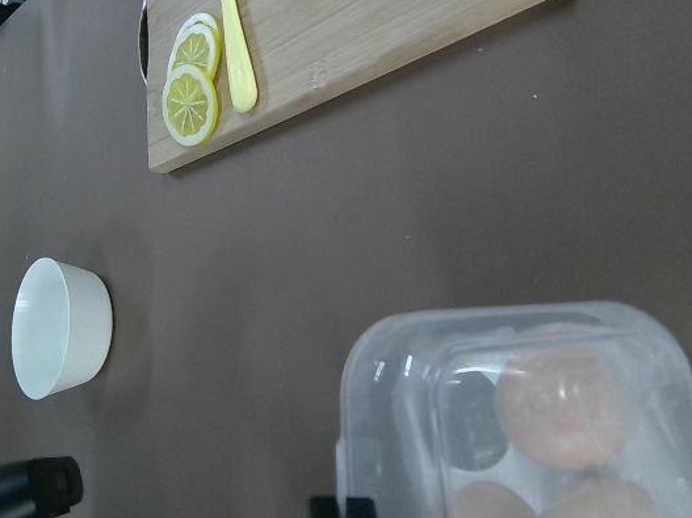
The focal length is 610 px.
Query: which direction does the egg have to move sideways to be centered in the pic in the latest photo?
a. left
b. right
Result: a. left
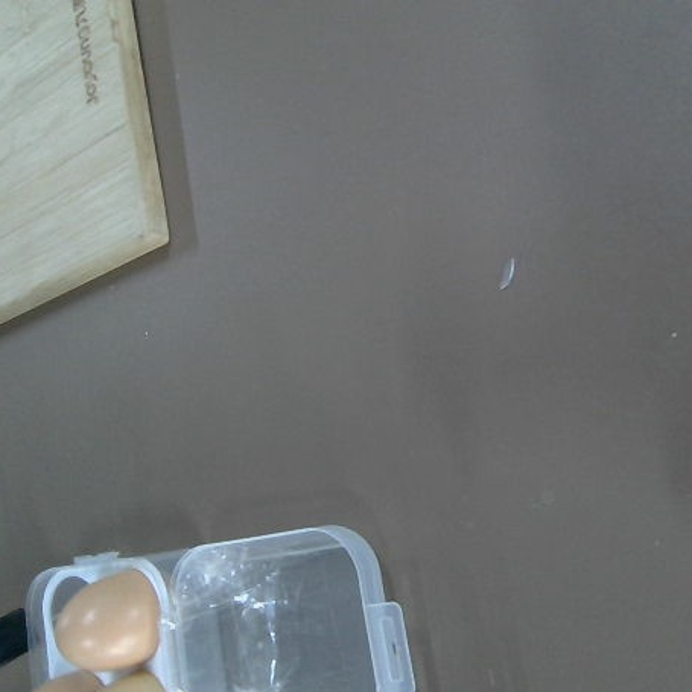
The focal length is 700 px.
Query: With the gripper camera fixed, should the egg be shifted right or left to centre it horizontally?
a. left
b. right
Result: b. right
